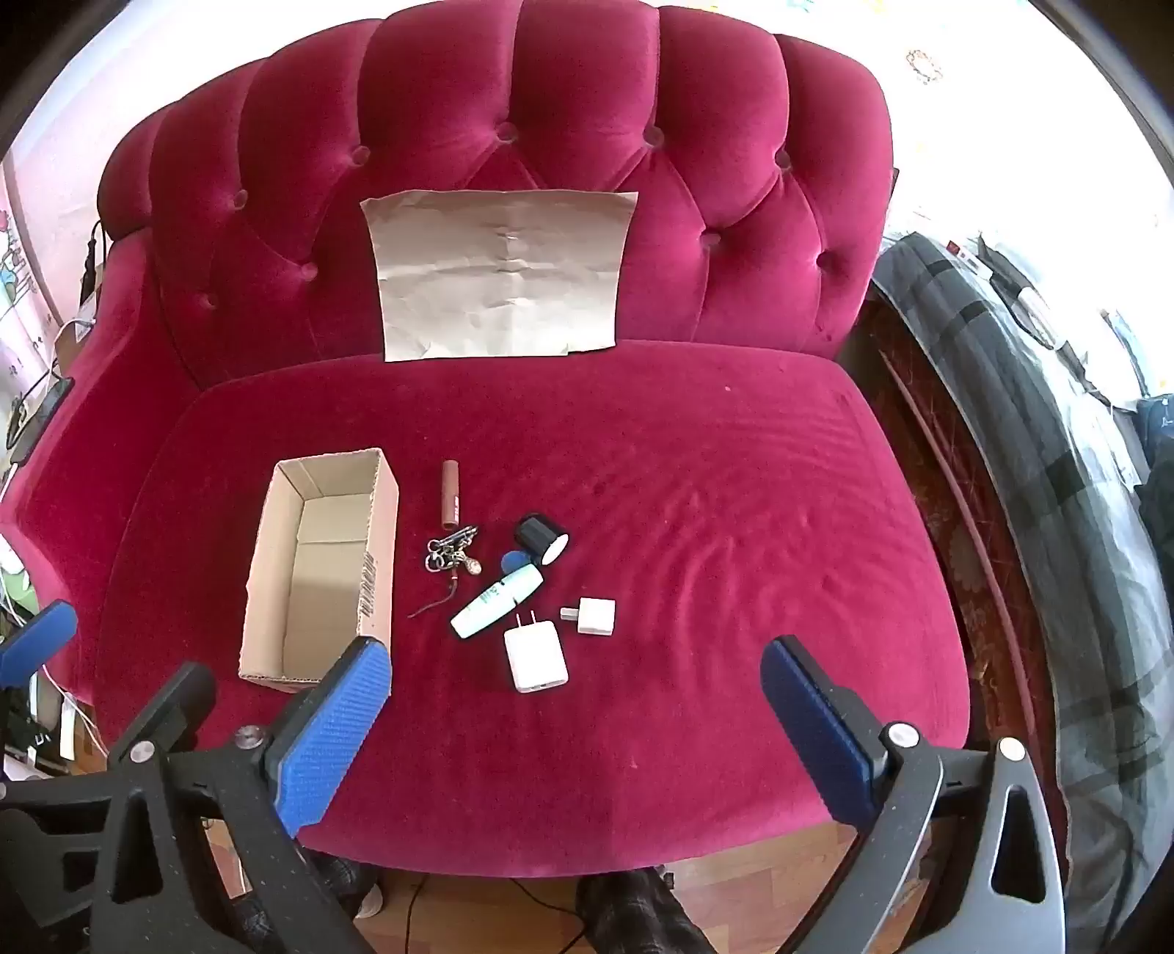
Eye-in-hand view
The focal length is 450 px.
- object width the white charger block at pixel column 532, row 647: 4.3cm.
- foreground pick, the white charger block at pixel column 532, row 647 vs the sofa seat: The white charger block.
